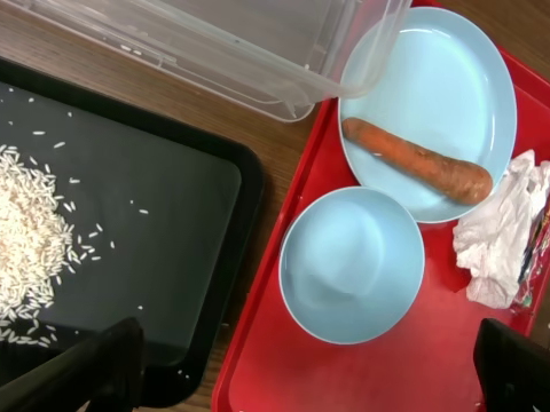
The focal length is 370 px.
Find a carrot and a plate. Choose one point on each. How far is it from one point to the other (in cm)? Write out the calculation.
Carrot: pixel (458, 177), depth ≈ 31.5 cm
Plate: pixel (441, 101), depth ≈ 34.2 cm
Offset across the image ≈ 7.3 cm
Depth offset = 34.2 − 31.5 = 2.7 cm
Distance = √(offset across the image² + depth offset²) = √(7.3² + 2.7²) = 7.8 cm
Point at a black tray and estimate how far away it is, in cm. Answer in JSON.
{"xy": [143, 159], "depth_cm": 26.7}
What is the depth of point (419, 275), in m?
0.295
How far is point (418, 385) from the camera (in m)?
0.362
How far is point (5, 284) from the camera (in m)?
0.243
